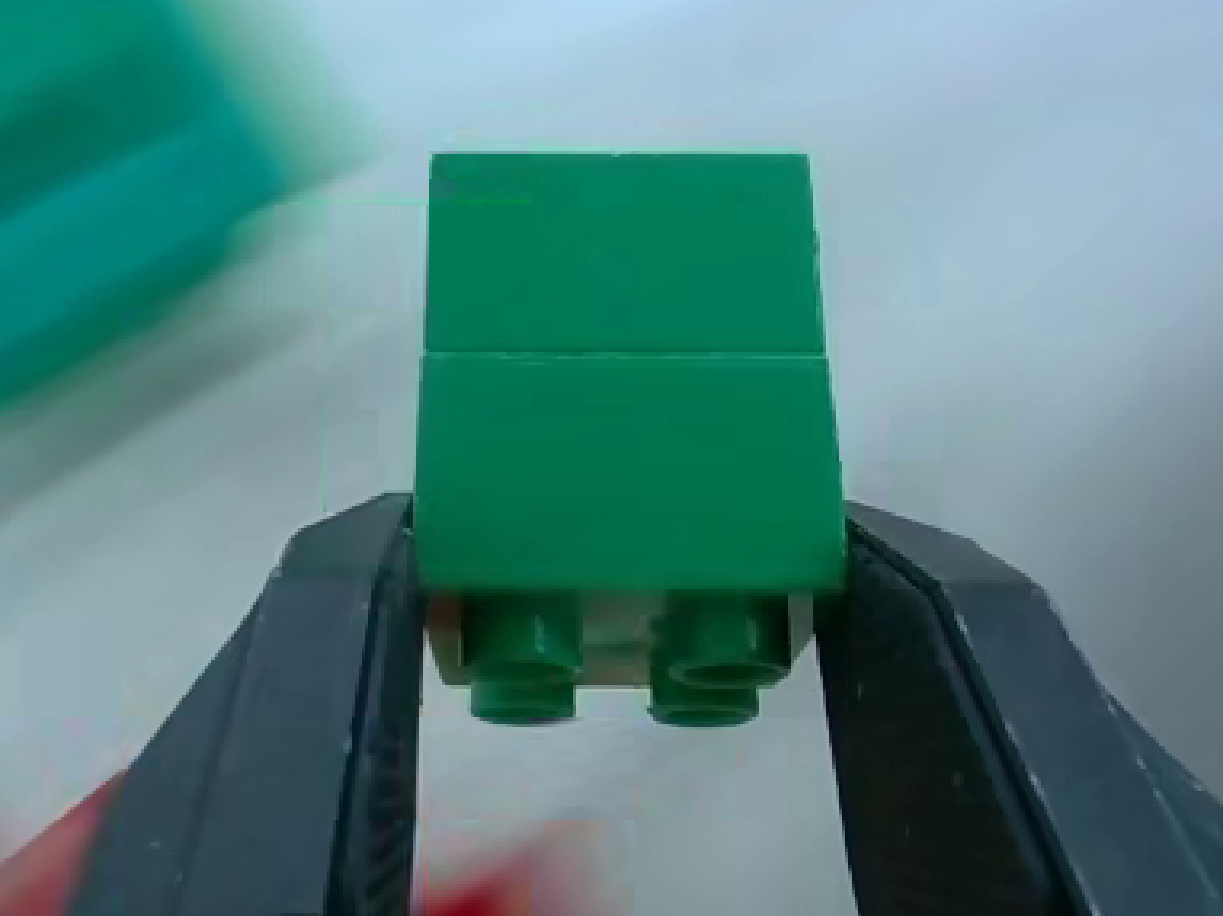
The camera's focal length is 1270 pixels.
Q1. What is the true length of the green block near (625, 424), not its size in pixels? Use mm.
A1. Around 42 mm

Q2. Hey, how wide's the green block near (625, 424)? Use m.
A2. Around 0.03 m

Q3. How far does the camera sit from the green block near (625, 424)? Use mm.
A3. Around 91 mm

